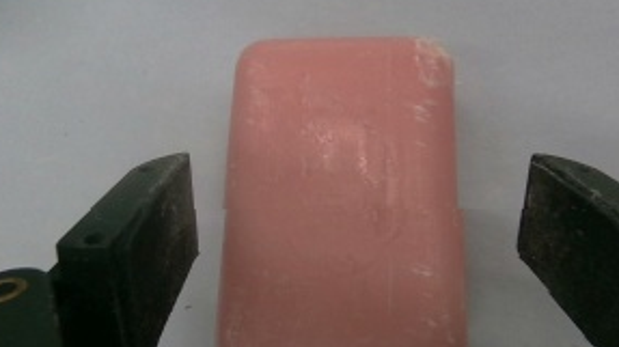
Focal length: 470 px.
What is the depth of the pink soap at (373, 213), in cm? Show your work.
Actual span ≈ 4.9 cm
Edges: (227, 213), (458, 213)
Apparent span = 458 − 227 = 231 px
Depth = focal length × actual span ÷ apparent span = 470 × 4.9 ÷ 231 = 10.0 cm
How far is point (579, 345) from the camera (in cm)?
11.3
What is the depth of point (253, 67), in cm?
10.8
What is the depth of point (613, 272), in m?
0.070
